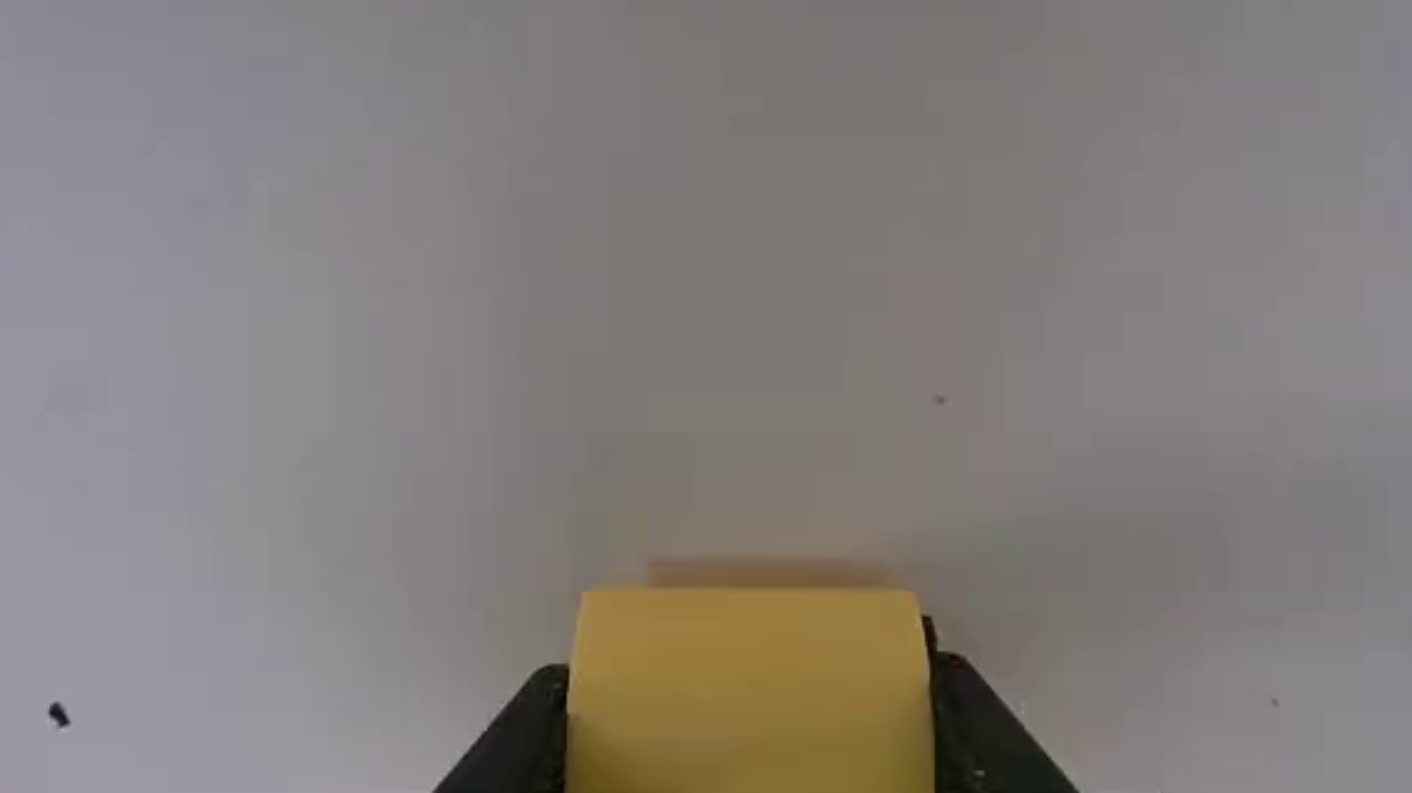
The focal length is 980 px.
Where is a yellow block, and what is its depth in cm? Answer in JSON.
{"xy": [751, 764], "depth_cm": 7.9}
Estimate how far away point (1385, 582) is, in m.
0.099
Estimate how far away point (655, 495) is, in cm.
9.7
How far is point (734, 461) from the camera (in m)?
0.095
